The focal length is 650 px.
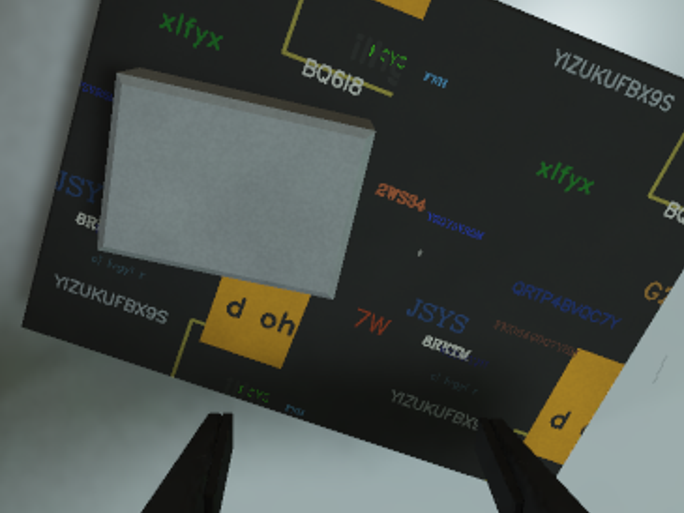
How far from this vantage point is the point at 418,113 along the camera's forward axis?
5.13 inches

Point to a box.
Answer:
[461, 208]

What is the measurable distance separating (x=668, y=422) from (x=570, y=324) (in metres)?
0.058

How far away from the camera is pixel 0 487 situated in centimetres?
18.2

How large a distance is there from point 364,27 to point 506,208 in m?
0.047

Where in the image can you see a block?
[231,182]

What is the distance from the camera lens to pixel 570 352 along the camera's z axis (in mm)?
149

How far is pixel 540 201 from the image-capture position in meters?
0.137

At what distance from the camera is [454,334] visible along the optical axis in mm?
146

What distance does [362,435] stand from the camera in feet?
0.507

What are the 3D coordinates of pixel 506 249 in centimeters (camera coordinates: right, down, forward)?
(3.5, -0.1, 14.0)

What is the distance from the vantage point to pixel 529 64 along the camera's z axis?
12.8cm

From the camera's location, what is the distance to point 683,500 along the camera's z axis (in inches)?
7.41

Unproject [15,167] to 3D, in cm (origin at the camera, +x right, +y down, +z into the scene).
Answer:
(-7.7, -2.1, 15.2)
